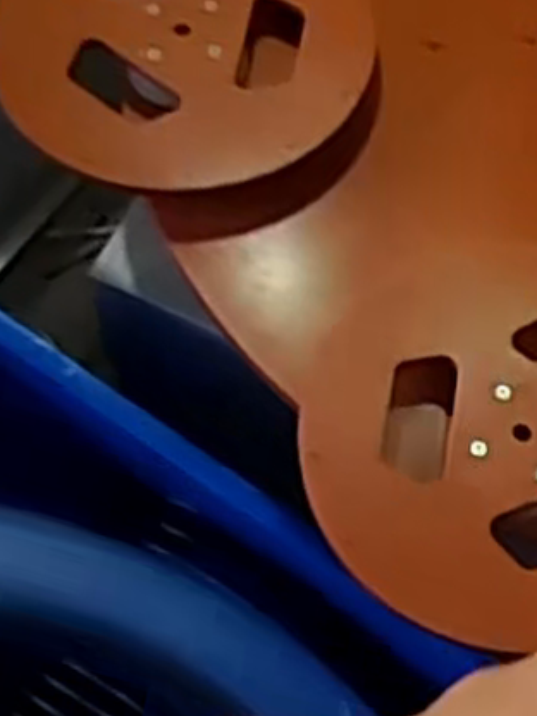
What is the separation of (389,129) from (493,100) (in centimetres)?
8.2

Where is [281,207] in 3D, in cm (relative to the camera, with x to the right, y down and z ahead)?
(1.0, -10.2, 89.0)

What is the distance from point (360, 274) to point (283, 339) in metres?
0.08

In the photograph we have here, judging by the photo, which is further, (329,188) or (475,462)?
(329,188)

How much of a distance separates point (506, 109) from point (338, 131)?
0.13 meters

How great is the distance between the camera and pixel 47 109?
86.5 cm

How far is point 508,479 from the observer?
2.533 feet

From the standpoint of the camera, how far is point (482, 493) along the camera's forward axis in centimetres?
77.0

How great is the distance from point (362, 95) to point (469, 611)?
0.38 meters

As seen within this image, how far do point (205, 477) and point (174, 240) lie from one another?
0.16 meters

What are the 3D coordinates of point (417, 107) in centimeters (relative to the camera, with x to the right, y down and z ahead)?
(10.8, -18.0, 93.6)

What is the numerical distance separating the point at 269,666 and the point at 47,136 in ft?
1.77

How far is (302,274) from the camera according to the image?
2.883 feet

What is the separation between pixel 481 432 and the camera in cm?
78.8

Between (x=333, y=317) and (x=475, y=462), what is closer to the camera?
(x=475, y=462)

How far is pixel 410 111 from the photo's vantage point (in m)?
0.93

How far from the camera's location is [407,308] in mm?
887

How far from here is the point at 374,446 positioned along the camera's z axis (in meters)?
0.79

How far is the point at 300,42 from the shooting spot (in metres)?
0.93

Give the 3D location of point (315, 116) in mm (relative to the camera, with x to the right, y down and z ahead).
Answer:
(33, -165, 897)
